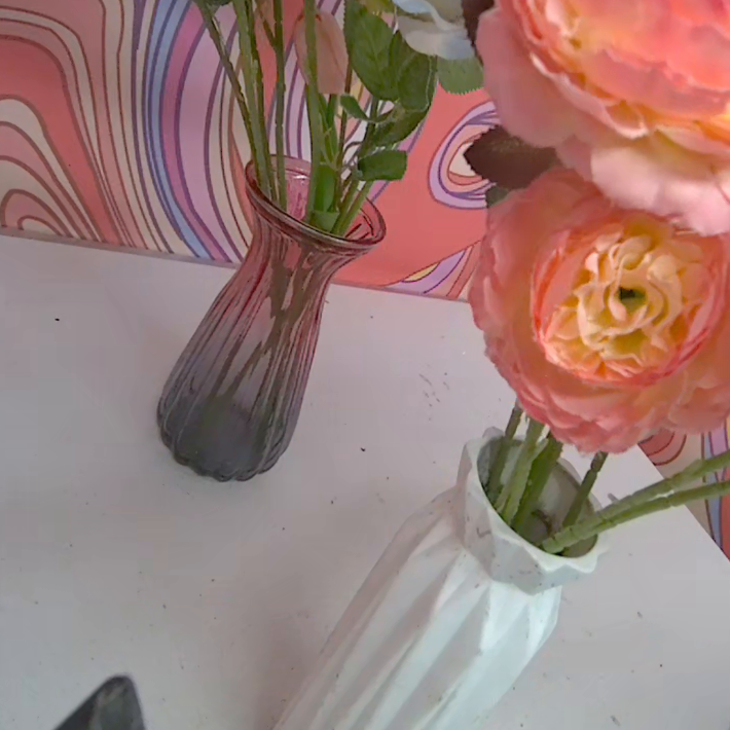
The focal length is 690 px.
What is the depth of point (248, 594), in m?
0.465
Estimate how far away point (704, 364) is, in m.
0.165
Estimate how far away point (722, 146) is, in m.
0.137
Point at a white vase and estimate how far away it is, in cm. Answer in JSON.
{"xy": [436, 637], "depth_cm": 28.3}
